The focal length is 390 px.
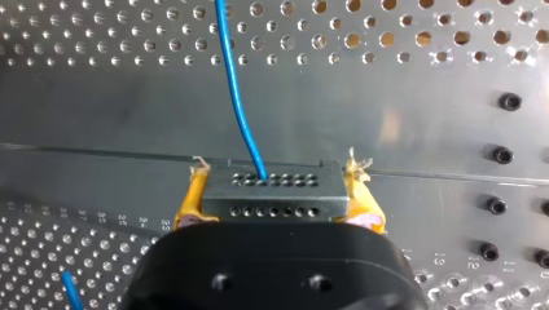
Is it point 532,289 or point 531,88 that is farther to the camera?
point 532,289

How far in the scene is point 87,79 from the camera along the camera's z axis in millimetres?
297

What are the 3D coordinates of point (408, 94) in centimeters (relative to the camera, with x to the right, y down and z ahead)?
(8.1, -3.9, 23.2)

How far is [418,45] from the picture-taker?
0.737ft

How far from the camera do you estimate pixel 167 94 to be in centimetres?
28.0

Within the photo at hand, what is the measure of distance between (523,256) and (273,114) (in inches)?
6.96

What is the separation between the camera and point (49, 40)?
29.8cm

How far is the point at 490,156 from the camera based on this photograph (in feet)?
0.74

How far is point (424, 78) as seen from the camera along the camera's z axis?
0.23 meters

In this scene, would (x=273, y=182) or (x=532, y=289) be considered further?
(x=532, y=289)

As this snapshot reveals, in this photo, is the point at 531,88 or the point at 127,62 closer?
the point at 531,88

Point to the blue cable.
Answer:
[236, 97]

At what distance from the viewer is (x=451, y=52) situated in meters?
0.22

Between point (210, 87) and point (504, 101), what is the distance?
0.593 ft

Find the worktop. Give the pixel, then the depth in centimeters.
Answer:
(403,123), 23.7 centimeters

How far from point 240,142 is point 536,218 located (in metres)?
0.19

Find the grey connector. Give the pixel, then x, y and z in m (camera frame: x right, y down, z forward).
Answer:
[272, 199], at (0.000, 0.011, 0.110)

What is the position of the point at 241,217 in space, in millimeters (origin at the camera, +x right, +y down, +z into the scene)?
(-9, 17, 114)

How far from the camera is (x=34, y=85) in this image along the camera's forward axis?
313 millimetres
